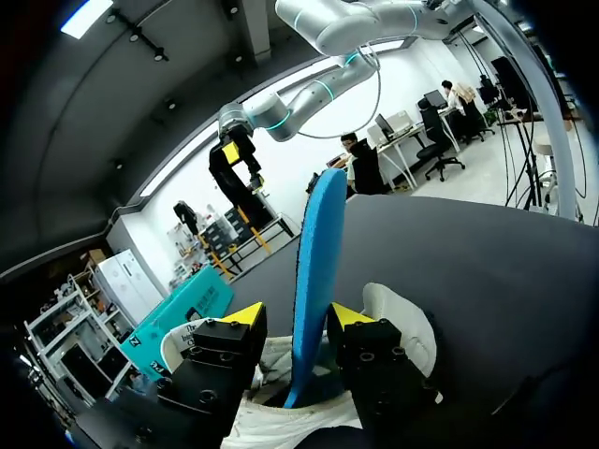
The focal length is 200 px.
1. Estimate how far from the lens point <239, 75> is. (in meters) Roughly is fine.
2.43 meters
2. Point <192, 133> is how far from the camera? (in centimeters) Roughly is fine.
260 centimeters
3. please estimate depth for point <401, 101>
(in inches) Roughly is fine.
113 inches
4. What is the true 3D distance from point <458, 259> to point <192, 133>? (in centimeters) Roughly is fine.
347 centimeters
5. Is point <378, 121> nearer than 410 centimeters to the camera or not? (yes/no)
Yes
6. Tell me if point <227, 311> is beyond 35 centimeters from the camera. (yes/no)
Yes
